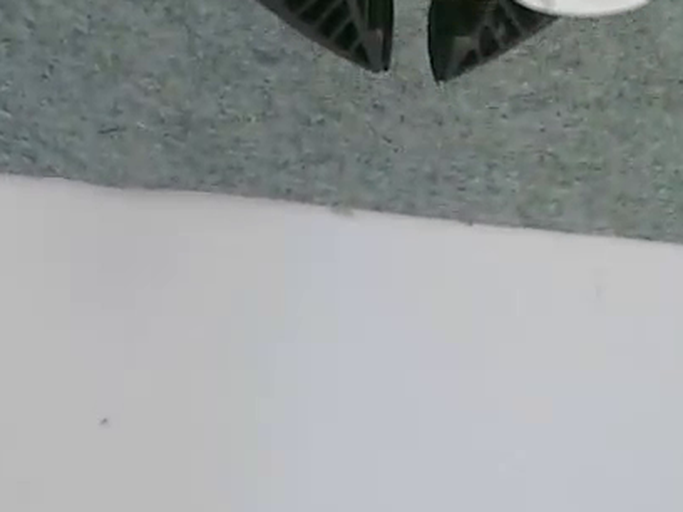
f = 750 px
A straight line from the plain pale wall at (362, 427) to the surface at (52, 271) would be 166 mm long.
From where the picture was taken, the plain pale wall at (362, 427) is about 319 mm away.
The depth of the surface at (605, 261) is 396 mm.
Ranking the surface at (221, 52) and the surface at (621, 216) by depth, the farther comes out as the surface at (621, 216).
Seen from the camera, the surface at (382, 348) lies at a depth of 345 mm.
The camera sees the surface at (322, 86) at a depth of 302 mm.
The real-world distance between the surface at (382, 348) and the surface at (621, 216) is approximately 129 mm.
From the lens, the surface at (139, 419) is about 317 mm away.
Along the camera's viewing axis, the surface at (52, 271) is 364 mm out.
